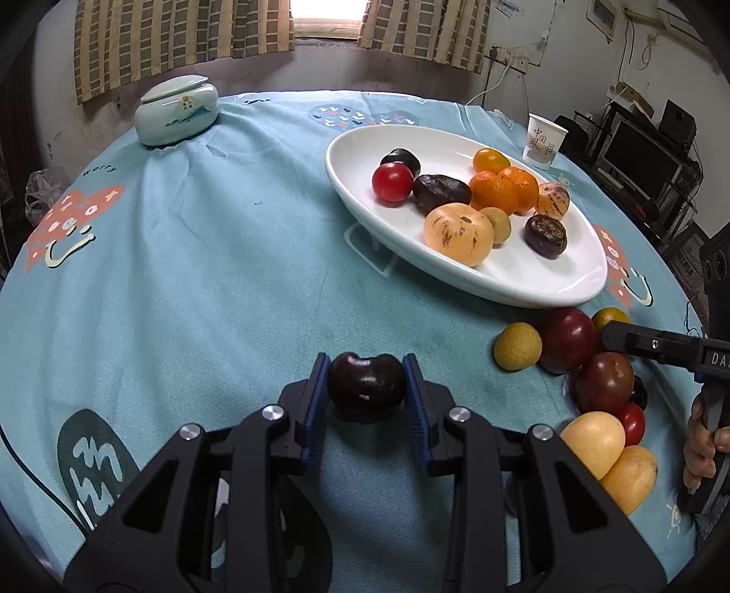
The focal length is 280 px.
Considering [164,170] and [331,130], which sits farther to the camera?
[331,130]

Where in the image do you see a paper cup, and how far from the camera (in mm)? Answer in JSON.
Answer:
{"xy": [545, 142], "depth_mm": 332}

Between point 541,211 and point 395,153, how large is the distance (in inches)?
6.15

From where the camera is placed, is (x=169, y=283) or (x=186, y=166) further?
(x=186, y=166)

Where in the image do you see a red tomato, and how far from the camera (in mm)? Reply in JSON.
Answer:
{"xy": [393, 183], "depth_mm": 187}

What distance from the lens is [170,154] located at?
25.1 centimetres

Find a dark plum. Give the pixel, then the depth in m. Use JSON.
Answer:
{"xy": [366, 386], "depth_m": 0.101}

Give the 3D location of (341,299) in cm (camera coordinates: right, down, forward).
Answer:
(-1.3, 0.6, 15.1)

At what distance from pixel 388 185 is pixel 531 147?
0.35m

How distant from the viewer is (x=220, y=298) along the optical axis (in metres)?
0.14

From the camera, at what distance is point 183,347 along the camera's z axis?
11.6cm

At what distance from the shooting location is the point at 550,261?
7.66 inches

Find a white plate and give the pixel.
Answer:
(539, 285)

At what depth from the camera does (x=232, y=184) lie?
21.2 centimetres

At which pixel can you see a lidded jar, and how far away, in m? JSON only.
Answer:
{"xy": [177, 112], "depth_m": 0.251}

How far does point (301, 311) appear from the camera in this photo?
142 mm

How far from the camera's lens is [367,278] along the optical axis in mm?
162

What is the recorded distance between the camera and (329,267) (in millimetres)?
164

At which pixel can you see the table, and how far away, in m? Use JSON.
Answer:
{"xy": [205, 274], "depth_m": 0.147}

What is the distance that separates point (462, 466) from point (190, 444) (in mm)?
73

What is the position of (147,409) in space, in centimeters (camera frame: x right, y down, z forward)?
(-10.1, 5.6, 9.2)

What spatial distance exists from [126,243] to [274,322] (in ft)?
0.47
